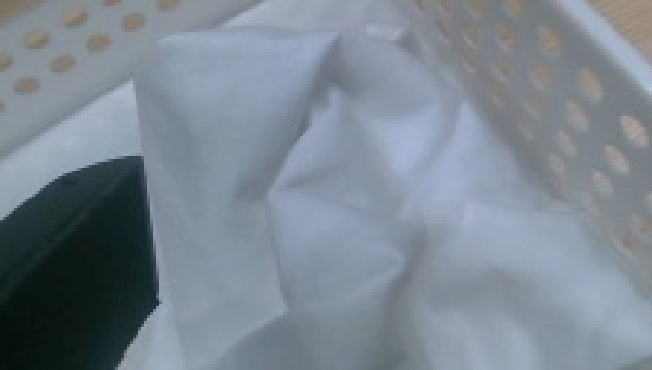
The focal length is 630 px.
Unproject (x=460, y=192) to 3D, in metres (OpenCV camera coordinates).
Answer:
(0.040, 0.002, 0.184)

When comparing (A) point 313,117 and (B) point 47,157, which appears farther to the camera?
(B) point 47,157

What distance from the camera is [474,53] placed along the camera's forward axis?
189mm

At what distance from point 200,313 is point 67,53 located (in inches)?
4.29

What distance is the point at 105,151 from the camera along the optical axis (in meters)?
0.244

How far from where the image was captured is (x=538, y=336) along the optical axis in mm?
167

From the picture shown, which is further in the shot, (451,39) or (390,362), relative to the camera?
(451,39)

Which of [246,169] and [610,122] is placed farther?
[246,169]

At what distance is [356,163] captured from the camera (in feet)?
0.578

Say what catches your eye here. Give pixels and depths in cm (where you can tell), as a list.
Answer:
- cloth [367,229]
- basket wall [512,39]: 16.3 cm

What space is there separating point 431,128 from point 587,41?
0.195 ft

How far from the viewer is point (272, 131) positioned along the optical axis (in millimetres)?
163

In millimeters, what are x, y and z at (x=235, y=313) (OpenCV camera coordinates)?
(-26, 37, 190)

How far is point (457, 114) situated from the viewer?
0.612 ft

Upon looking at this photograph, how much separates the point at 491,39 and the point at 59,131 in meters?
0.170

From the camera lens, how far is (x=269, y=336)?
178mm

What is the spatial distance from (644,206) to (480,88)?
0.068m

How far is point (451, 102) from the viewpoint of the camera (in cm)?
18.4
